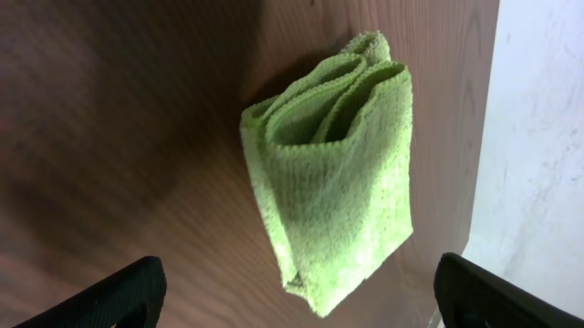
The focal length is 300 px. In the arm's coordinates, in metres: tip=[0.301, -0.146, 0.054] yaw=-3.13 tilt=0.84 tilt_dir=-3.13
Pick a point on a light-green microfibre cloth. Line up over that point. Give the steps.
Light-green microfibre cloth: pixel (327, 132)
Spot straight below the gripper: (183, 193)
Error right in the image ≈ 0.045 m
Error up in the image ≈ 0.029 m
Image right, in the arm's axes = (cos(yaw), sin(yaw)) = (cos(-3.13), sin(-3.13)) = (-1.000, -0.012)
Image up, in the arm's axes = (-sin(yaw), cos(yaw)) = (0.012, -1.000)
Move = error right · image right + error up · image up = 0.045 · (-1.000, -0.012) + 0.029 · (0.012, -1.000) = (-0.045, -0.030) m
Target = tip + move = (0.301, -0.146) + (-0.045, -0.030) = (0.256, -0.176) m
Distance to move = √((-0.045)² + (-0.030)²) = 0.054 m
Lined up to begin with (within 0.02 m)? 0.054 ≥ 0.02, so no
